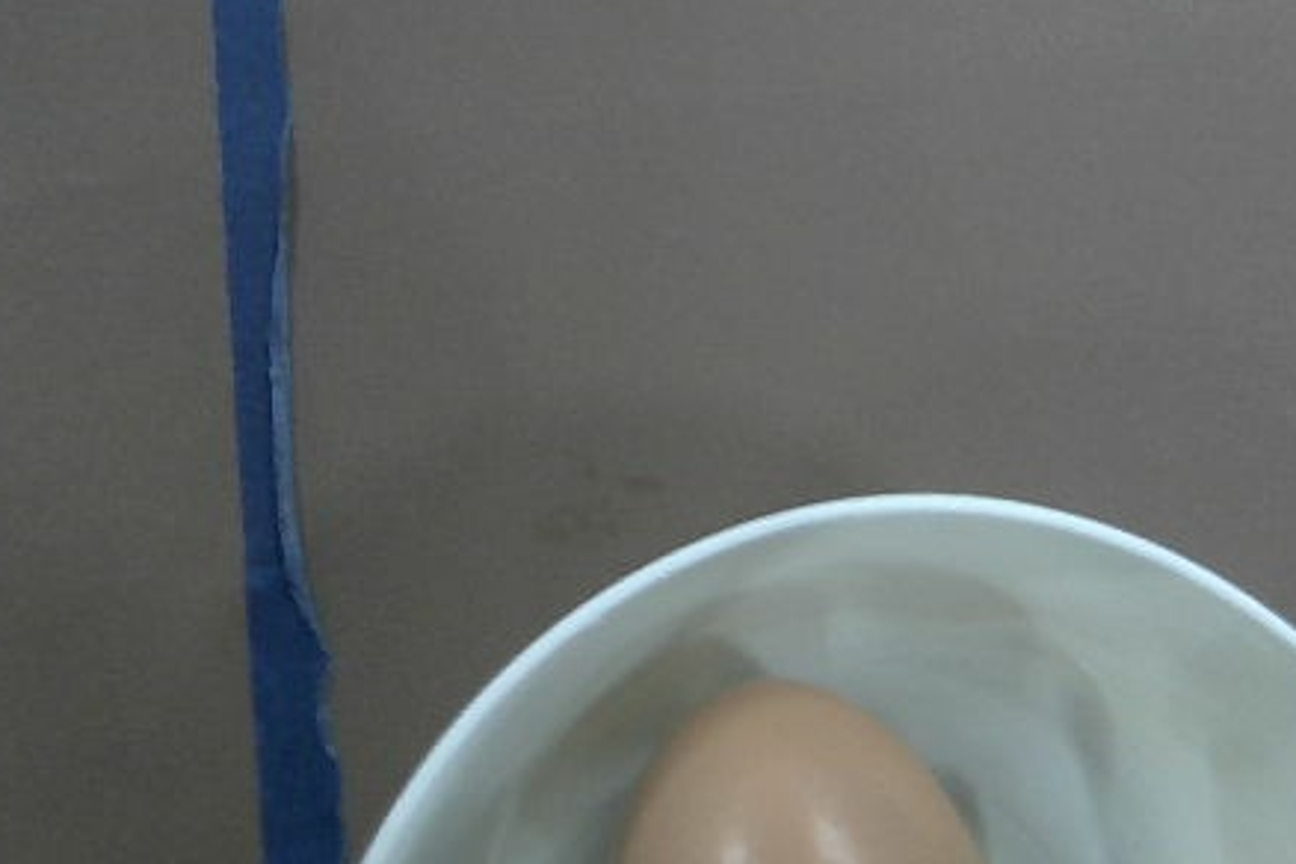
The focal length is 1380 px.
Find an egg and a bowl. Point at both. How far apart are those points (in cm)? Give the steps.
Egg: at (797, 829), depth ≈ 14.9 cm
Bowl: at (1241, 699), depth ≈ 16.5 cm
Offset across the image ≈ 5.4 cm
Depth offset = 16.5 − 14.9 = 1.6 cm
Total distance = √(offset across the image² + depth offset²) = √(5.4² + 1.6²) = 5.6 cm
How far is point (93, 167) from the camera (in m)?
0.192
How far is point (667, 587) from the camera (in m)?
0.165
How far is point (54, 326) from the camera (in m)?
0.186
